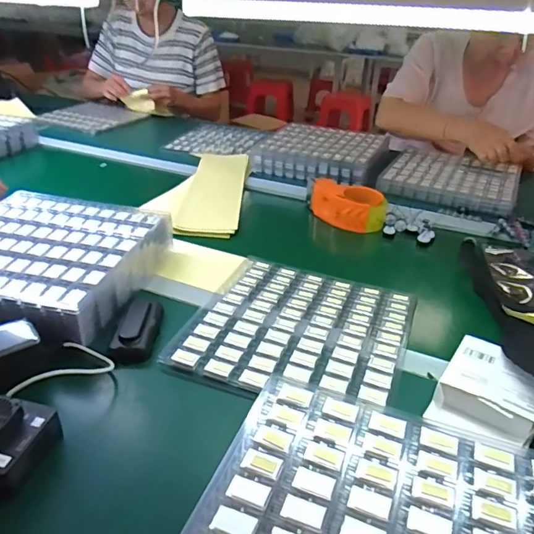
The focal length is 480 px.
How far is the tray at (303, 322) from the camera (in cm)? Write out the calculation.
Edges: (190, 319), (401, 368)
True size ≈ 28.4 cm
Size in the image = √((401 − 190)² + (368 − 319)²) = 217 px
Depth = focal length × true size ÷ size in the image = 480 × 28.4 ÷ 217 = 62.8 cm
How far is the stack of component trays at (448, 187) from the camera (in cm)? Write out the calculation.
Edges: (385, 167), (517, 194)
True size ≈ 30.6 cm
Size in the image = √((517 − 385)² + (194 − 167)²) = 135 px
Depth = focal length × true size ÷ size in the image = 480 × 30.6 ÷ 135 = 108.8 cm
